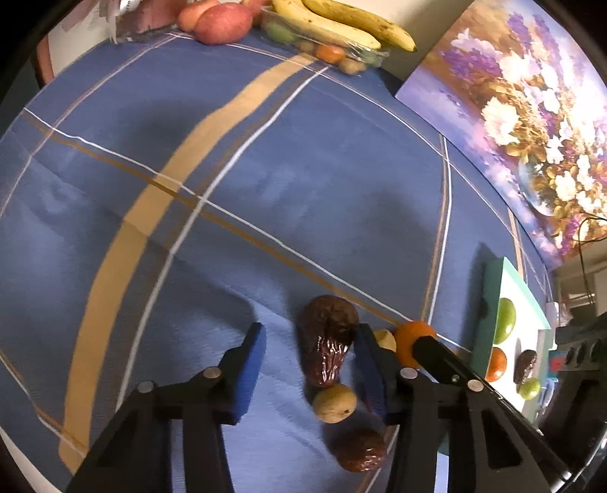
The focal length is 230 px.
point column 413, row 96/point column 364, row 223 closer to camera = Point column 364, row 223.
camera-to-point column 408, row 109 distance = 10.1 inches.
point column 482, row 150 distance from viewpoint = 10.2 inches.
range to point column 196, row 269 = 5.0 inches.
